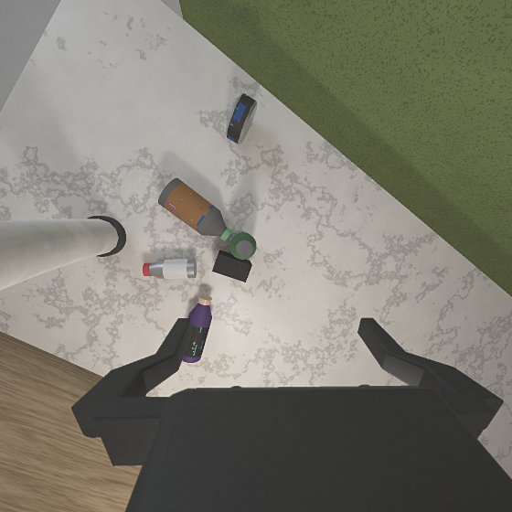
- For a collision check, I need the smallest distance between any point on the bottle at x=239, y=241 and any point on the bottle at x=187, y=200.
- 0.6 centimetres
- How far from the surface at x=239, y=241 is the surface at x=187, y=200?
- 13.9 centimetres
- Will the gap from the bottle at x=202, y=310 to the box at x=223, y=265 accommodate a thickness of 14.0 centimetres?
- No
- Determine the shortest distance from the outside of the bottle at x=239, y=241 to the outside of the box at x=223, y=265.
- 0.8 centimetres
